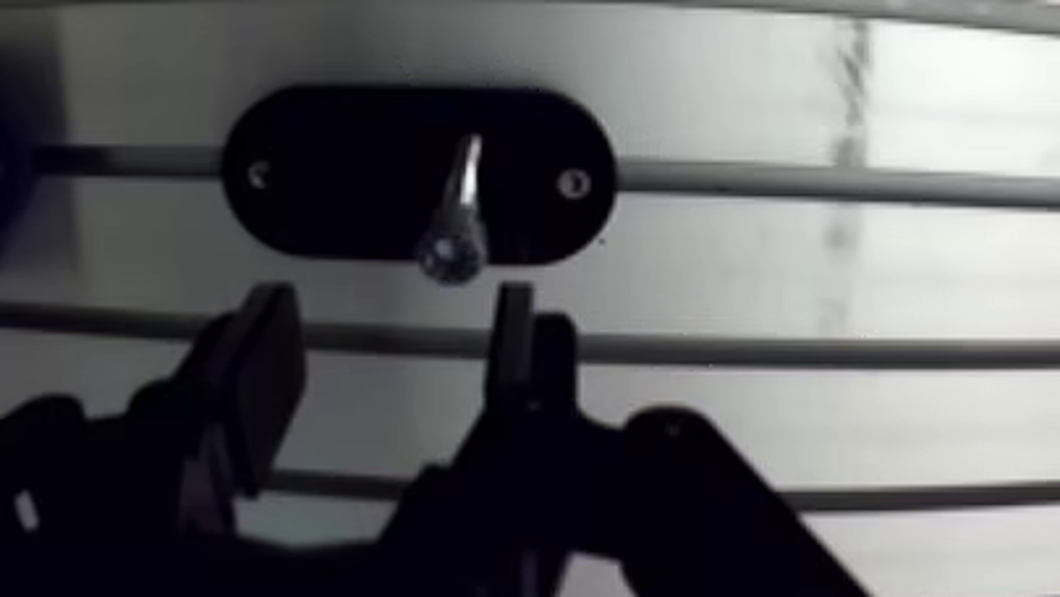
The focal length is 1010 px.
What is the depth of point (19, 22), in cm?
25.4
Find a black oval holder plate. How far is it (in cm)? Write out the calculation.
Position in the image: (338, 155)
Edge pixels: (221, 170), (616, 180)
Span in the image = √((616 − 221)² + (180 − 170)²) = 395 px
Actual span ≈ 10.4 cm
Depth = focal length × actual span / span in the image = 1010 × 10.4 / 395 = 26.6 cm
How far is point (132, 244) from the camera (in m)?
0.27
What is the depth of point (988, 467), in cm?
29.1
